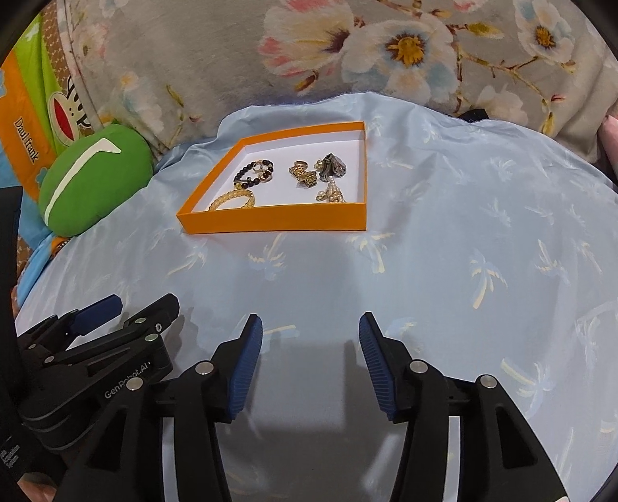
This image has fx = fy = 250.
does the surface at (335, 230) sit further than 400mm away from the lens
Format: JSON
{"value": false}

Q: distance between the surface at (156, 197) and the surface at (357, 293) in millimetres? Format: JSON
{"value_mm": 382}

Report the point-to-point distance between the surface at (335, 230) and the surface at (497, 350). Use millimetres. Format: JSON
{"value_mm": 165}

Camera-wise, the surface at (357, 293) or the surface at (369, 96), which is closer? Format: JSON
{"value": "surface at (357, 293)"}

From the camera's viewpoint, is the surface at (497, 350) closer in than the surface at (156, 197)? Format: JSON
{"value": true}

Are the camera and the surface at (412, 236) separated by more than 390mm? Format: JSON
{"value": false}

distance from camera to the surface at (253, 347) in millimetres? Format: JSON
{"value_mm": 100}

Please estimate how far the surface at (369, 96) lies from the surface at (253, 347). Use millimetres. Format: JSON
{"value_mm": 427}

